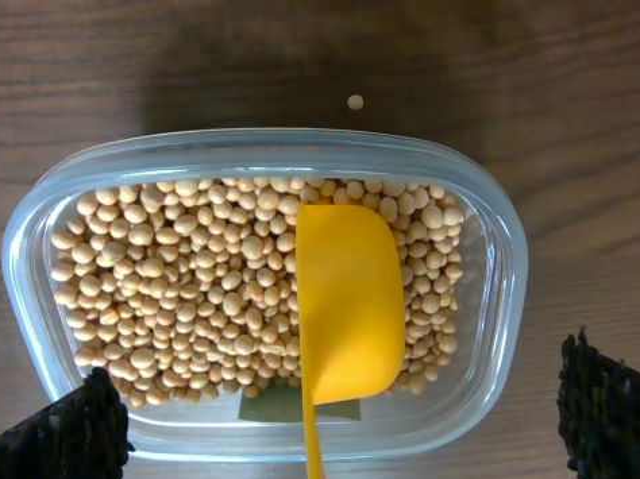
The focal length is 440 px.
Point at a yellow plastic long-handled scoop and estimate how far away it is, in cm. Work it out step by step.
Pixel: (349, 271)
Edge pixels: (301, 346), (403, 341)
Apparent size = √((403 - 301)² + (346 - 341)²) = 102 px
Actual size ≈ 3.3 cm
Depth = focal length · actual size / apparent size = 440 · 3.3 / 102 = 14.2 cm
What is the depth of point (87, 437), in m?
0.079
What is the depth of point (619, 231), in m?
0.206
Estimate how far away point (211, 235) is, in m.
0.146
